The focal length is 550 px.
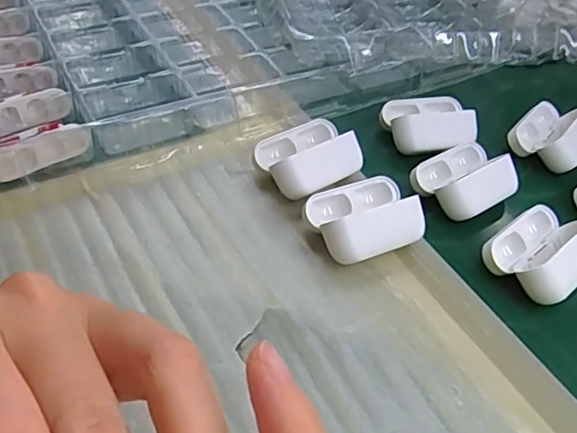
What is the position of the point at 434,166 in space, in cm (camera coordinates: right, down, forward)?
(10.2, -3.5, 38.6)

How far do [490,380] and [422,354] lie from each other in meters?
0.04

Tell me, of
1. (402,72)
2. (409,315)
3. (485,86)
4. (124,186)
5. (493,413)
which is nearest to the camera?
(493,413)

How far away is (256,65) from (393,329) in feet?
0.84

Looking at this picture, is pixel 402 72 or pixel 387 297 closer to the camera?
pixel 387 297

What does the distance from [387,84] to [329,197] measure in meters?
0.17

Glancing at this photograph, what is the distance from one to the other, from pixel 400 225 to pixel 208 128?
0.16 metres

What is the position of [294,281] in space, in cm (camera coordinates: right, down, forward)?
(0.4, 3.7, 31.4)

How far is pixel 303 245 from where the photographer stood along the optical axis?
33.7 centimetres

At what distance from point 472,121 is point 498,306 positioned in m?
0.14

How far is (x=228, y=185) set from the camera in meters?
0.37

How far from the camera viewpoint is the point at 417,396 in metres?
0.27

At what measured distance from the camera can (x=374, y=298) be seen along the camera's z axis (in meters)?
0.31

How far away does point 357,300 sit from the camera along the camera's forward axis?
0.31 m

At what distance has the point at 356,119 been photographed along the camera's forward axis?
0.44 m

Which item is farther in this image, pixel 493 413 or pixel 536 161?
pixel 536 161

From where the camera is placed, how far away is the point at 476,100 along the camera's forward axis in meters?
0.53

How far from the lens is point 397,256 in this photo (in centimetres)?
33.5

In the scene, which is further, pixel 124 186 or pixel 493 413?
pixel 124 186

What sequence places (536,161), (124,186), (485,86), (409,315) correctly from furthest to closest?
(485,86) > (536,161) > (124,186) > (409,315)

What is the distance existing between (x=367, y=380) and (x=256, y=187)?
15.2 cm

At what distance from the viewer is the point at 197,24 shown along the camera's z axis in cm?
50.2

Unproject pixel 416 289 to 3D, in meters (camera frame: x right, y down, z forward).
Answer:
(0.075, 0.042, 0.323)
